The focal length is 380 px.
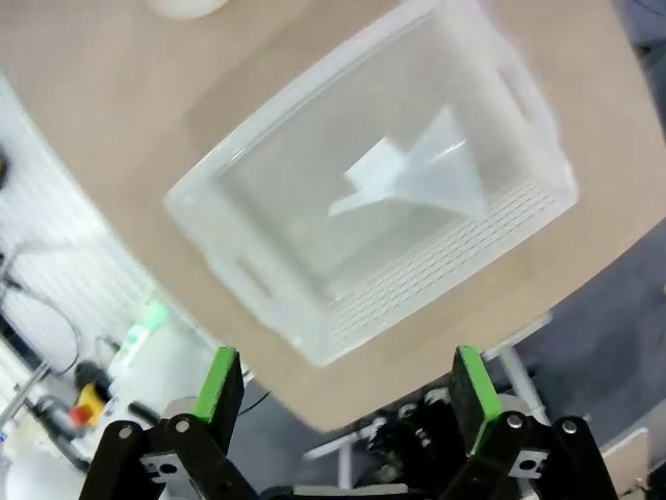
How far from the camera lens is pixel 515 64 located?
0.794 ft

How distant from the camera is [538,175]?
33.5 cm

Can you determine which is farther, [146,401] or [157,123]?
[146,401]

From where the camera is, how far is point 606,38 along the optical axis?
28.0 cm

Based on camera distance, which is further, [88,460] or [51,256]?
[88,460]

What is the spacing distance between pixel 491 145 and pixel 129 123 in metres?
0.36

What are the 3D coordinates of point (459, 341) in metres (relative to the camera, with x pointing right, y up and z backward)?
(0.151, -0.105, -0.434)

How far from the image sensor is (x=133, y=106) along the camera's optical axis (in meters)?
0.32

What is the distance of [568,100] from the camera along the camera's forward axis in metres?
0.31

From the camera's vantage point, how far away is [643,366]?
62.18 inches

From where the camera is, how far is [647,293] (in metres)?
1.37

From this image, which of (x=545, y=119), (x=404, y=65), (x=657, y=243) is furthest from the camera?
(x=657, y=243)

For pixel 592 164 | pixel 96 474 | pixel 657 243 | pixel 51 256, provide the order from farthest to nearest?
pixel 657 243 > pixel 51 256 > pixel 592 164 > pixel 96 474

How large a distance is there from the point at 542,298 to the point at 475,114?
0.24 meters

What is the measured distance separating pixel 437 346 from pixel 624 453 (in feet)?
3.19

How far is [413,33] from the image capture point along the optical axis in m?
0.30

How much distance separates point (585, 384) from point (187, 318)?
196.2 centimetres

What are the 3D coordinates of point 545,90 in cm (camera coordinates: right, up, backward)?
(21.1, 16.4, -31.2)

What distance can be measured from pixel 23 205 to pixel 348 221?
1.922ft

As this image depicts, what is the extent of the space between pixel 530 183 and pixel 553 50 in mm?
143

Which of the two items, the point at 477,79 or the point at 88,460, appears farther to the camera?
the point at 88,460

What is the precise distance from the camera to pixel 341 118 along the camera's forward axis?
13.04 inches

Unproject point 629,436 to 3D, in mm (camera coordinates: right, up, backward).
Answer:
(847, -526, -753)
